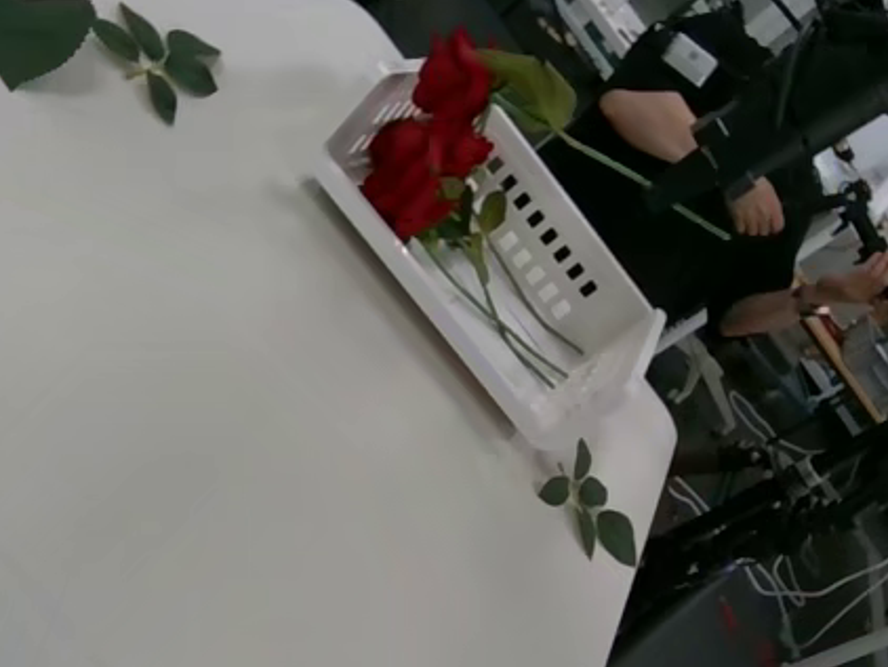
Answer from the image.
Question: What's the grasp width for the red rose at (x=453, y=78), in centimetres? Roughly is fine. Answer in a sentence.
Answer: To fit around the red rose at (x=453, y=78), the fingers should spread 6 centimetres.

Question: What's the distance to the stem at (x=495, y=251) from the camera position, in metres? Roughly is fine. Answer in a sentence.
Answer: The estimated depth of the stem at (x=495, y=251) from the camera is 0.96 metres.

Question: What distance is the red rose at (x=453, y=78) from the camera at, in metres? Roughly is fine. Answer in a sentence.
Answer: Looking through the camera, the red rose at (x=453, y=78) is about 0.74 metres away.

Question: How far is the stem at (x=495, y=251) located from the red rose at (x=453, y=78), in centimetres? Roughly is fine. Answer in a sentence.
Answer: The segment joining the stem at (x=495, y=251) and the red rose at (x=453, y=78) has a length of 24 centimetres.

